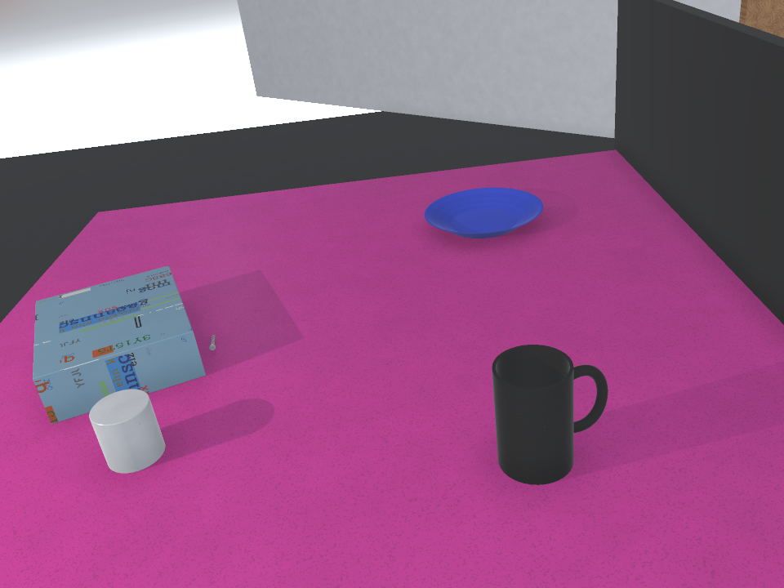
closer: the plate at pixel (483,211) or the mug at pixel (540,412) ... The mug.
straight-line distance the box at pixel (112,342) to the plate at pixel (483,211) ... 61.0cm.
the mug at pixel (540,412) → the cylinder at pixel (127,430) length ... 38.7cm.
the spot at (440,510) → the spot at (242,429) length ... 24.0cm.
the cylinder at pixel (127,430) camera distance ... 70.1cm.
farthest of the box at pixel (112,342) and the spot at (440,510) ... The box at pixel (112,342).
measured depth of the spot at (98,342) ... 83.4cm.
